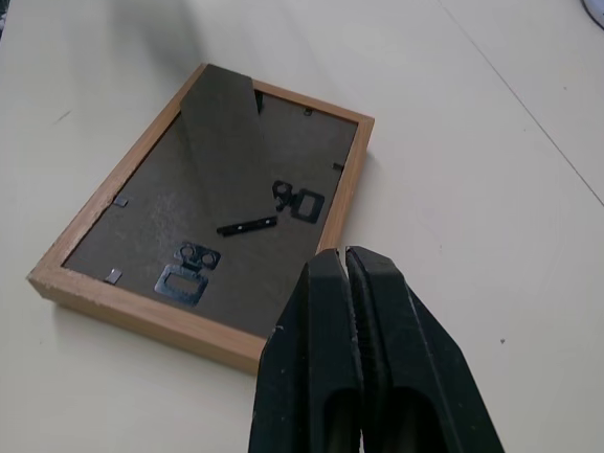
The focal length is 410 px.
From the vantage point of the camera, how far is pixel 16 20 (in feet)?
0.959

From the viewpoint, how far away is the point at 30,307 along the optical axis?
0.588 feet

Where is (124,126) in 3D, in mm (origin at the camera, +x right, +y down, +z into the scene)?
(-109, -62, 251)

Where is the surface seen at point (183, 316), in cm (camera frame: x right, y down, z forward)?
(-4.7, 3.6, 16.5)

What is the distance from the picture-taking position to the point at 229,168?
0.693ft

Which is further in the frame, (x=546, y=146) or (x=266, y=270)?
(x=546, y=146)

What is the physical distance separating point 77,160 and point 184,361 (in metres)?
0.134

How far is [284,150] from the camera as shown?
0.747 ft

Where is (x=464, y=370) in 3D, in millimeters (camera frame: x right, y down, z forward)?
(25, 22, 63)

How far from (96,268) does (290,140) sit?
12.1 cm

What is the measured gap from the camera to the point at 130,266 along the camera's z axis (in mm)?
173

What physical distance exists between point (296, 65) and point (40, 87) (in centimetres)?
17.4

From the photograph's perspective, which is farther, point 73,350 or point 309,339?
point 73,350

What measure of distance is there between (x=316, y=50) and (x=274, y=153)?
0.464 feet

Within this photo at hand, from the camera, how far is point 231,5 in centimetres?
34.3

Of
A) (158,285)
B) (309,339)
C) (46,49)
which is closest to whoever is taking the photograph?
(309,339)

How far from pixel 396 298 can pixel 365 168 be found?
196 millimetres

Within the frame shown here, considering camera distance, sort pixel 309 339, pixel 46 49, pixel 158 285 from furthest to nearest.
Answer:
1. pixel 46 49
2. pixel 158 285
3. pixel 309 339

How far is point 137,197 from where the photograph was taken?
19.4 cm

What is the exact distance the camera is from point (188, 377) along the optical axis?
174mm

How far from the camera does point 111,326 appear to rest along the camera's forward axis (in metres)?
0.180

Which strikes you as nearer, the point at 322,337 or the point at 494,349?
the point at 322,337

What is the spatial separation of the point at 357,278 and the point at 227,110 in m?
0.181
